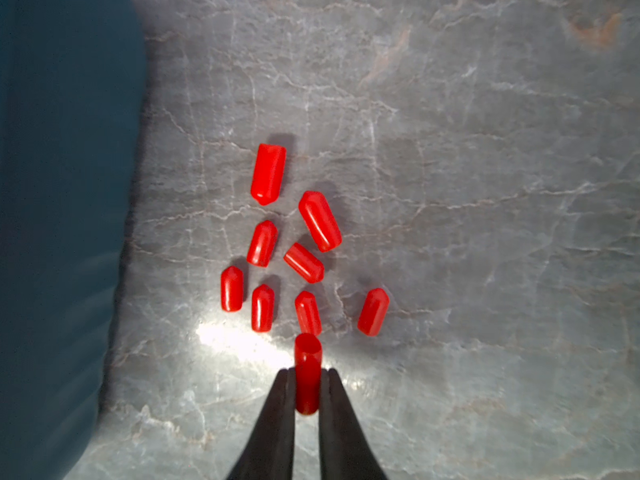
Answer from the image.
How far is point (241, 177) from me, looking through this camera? 11.6 cm
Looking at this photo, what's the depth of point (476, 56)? 10.9 cm
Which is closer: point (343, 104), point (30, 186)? point (30, 186)
